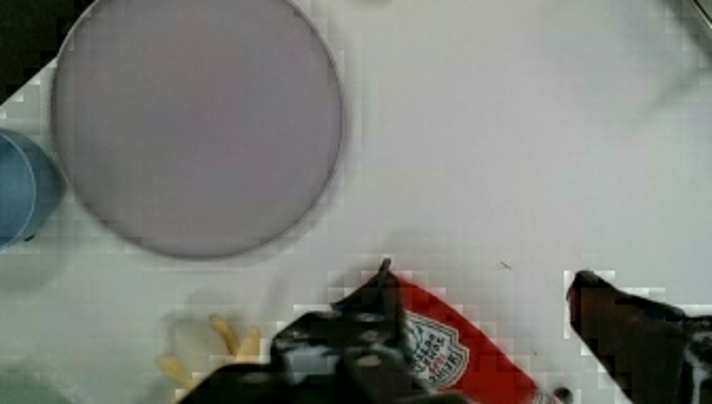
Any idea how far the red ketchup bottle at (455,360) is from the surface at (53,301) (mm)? approx. 359 millimeters
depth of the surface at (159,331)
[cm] approx. 58.9 centimeters
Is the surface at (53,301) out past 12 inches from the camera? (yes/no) yes
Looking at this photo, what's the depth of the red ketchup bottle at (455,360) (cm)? approx. 57.4 centimeters
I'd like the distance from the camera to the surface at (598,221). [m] approx. 0.593 meters
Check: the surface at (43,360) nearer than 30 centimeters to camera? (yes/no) no
